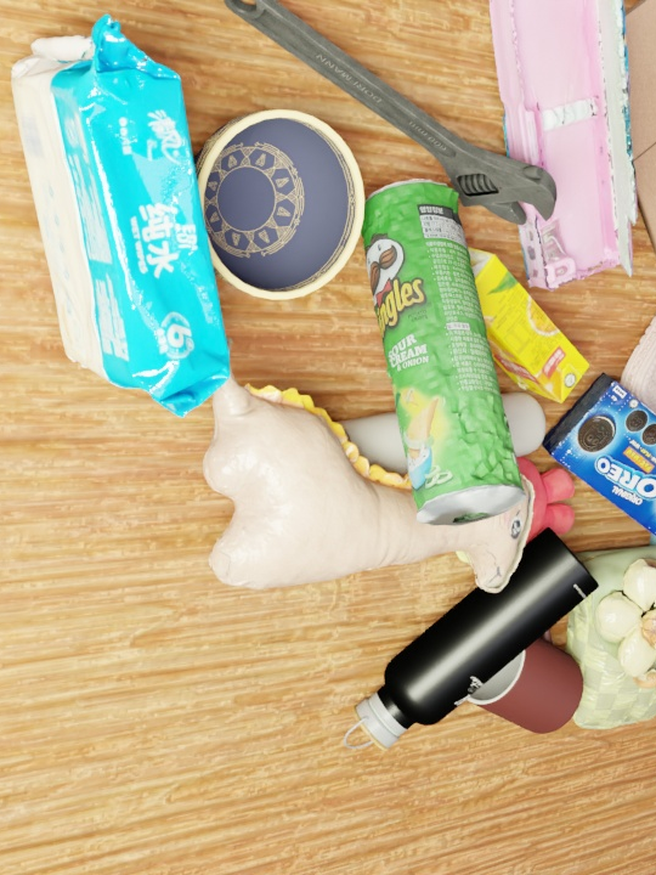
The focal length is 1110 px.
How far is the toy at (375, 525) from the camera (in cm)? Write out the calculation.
Edges: (201, 464), (504, 586)
Actual size across the view ~ 21.6 cm
Size in the image = sqrt((504 - 201)**2 + (586 - 464)**2) = 327 px
Distance = focal length * actual size / size in the image = 1110 * 21.6 / 327 = 73.3 cm
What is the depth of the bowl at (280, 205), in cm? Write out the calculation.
Edges: (280, 110), (280, 299)
Actual size across the view ~ 11.8 cm
Size in the image = 299 - 110 = 189 px
Distance = focal length * actual size / size in the image = 1110 * 11.8 / 189 = 69.3 cm
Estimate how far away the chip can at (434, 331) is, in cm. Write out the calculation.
Edges: (399, 182), (475, 521)
Actual size across the view ~ 22.5 cm
Size in the image = sqrt((475 - 399)**2 + (521 - 182)**2) = 347 px
Distance = focal length * actual size / size in the image = 1110 * 22.5 / 347 = 72.0 cm
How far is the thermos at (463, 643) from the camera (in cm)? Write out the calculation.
Edges: (355, 746), (577, 558)
Actual size across the view ~ 22.8 cm
Size in the image = sqrt((577 - 355)**2 + (746 - 558)**2) = 291 px
Distance = focal length * actual size / size in the image = 1110 * 22.8 / 291 = 87.0 cm
